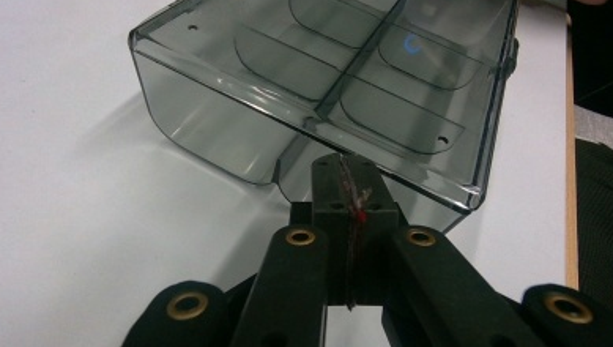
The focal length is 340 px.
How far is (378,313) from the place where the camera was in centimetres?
12.0

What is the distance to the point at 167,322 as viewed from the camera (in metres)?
0.05

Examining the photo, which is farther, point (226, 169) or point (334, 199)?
point (226, 169)

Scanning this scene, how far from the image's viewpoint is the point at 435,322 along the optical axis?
5.2cm

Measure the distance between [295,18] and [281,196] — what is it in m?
0.13

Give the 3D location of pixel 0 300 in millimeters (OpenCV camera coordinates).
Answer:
(-94, 39, 105)

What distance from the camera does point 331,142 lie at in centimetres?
10.3

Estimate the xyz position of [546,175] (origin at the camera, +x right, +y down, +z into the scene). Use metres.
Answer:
(0.126, 0.001, 0.178)

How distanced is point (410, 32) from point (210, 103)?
17.5 centimetres

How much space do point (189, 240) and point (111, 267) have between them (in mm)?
26

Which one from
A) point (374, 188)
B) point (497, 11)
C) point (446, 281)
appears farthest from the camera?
point (497, 11)

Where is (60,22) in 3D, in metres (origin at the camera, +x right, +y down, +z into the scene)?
(-0.133, -0.082, 0.185)

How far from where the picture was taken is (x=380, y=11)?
245 millimetres

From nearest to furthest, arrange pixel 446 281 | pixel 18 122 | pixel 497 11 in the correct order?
pixel 446 281 < pixel 18 122 < pixel 497 11

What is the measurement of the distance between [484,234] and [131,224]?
14.5 cm

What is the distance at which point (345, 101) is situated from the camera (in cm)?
18.0

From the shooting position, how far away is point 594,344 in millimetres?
48

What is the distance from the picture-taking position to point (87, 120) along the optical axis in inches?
5.89

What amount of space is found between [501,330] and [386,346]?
76 millimetres

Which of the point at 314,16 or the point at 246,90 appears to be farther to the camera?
the point at 314,16

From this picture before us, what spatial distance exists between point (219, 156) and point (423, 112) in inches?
4.43

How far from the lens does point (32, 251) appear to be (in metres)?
0.12

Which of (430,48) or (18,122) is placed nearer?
(18,122)
